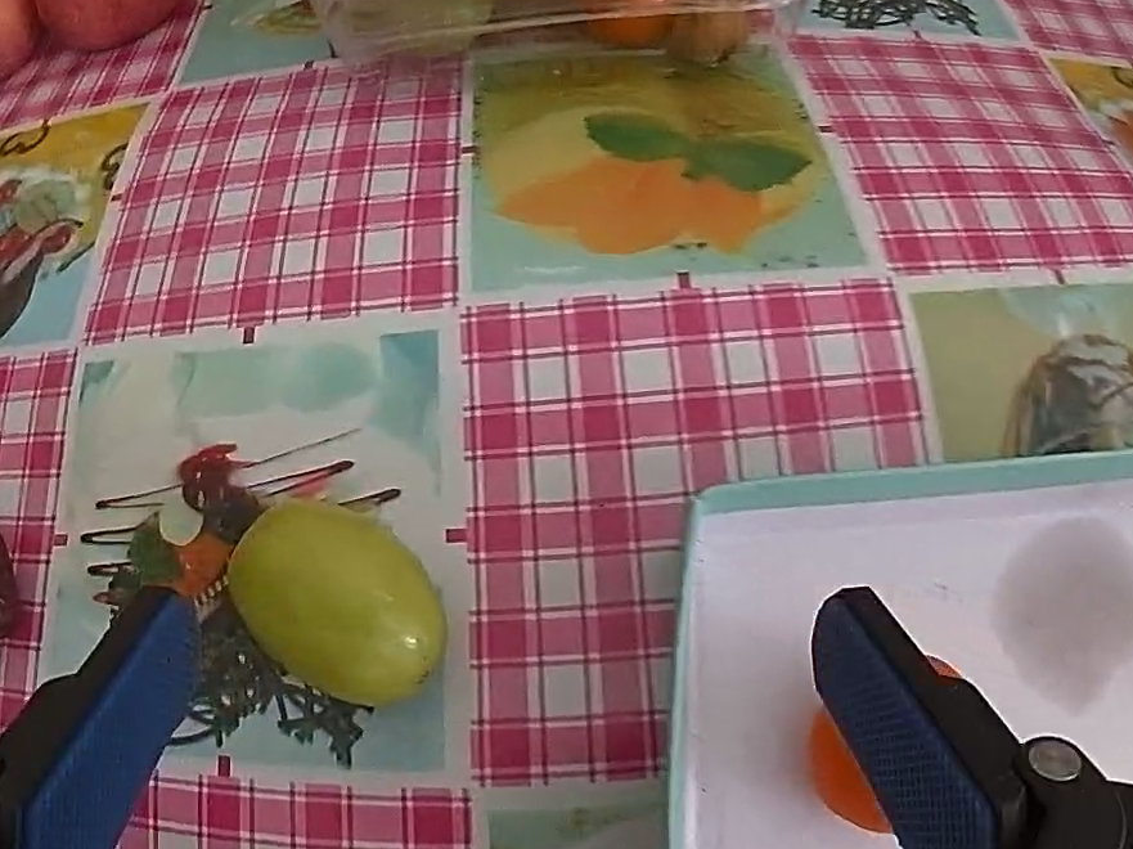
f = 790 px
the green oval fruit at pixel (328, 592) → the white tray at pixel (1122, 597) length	198 millimeters.
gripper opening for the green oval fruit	48 millimeters.
